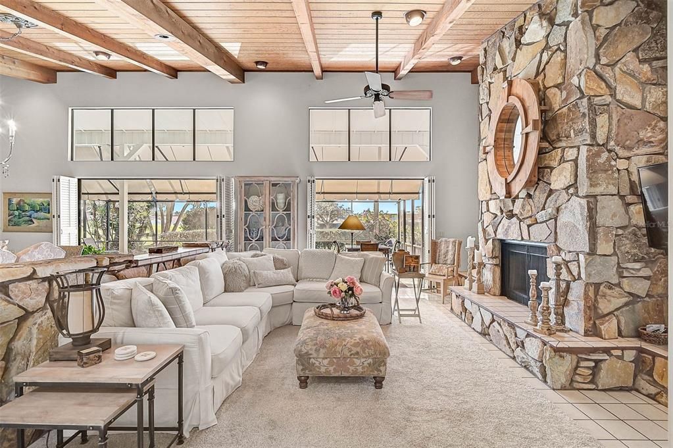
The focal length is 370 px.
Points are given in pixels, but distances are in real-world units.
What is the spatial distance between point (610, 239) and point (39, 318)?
4.34 m

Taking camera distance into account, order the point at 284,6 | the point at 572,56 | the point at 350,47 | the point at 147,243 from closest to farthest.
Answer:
the point at 572,56 < the point at 284,6 < the point at 350,47 < the point at 147,243

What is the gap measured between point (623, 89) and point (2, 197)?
370 inches

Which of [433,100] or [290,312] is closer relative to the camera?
[290,312]

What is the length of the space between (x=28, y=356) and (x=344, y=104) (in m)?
5.94

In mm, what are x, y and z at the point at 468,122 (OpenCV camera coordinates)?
(2451, -1900, 6938)

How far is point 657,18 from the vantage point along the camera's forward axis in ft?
10.5

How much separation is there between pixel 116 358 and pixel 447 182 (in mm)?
6083

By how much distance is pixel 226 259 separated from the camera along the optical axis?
16.2 feet

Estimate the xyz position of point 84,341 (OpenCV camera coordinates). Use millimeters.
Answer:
(-1474, 685, 2178)

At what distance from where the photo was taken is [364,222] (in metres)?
10.0

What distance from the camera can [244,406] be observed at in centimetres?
269

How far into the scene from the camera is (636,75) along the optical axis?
10.6ft

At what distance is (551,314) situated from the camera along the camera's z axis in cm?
352

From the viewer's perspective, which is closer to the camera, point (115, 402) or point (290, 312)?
point (115, 402)

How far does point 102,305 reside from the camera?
2186 mm

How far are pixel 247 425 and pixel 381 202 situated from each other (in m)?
7.97

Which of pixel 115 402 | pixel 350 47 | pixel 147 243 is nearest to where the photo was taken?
pixel 115 402

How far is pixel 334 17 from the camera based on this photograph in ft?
15.4

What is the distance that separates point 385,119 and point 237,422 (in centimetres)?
587

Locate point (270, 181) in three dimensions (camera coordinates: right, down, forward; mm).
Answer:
(-1202, -773, 6734)

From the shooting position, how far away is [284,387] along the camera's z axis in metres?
2.98

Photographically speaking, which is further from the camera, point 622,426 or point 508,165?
point 508,165
